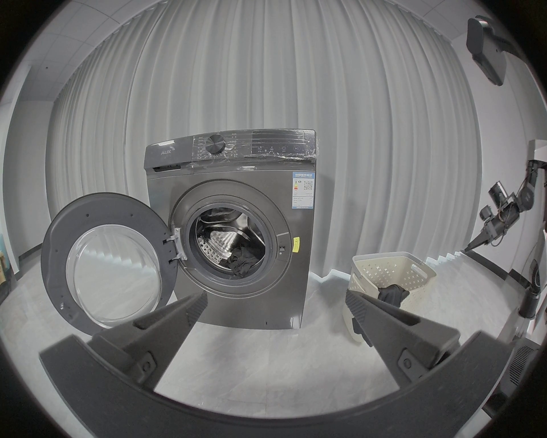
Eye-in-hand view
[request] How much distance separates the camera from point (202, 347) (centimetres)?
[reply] 50.1cm.
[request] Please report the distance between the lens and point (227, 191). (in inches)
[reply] 17.7in.
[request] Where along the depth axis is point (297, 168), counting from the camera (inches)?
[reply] 16.4in.
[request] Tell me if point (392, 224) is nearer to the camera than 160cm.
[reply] Yes.
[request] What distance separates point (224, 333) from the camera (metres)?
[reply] 0.593m.
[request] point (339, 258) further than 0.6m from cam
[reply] Yes.
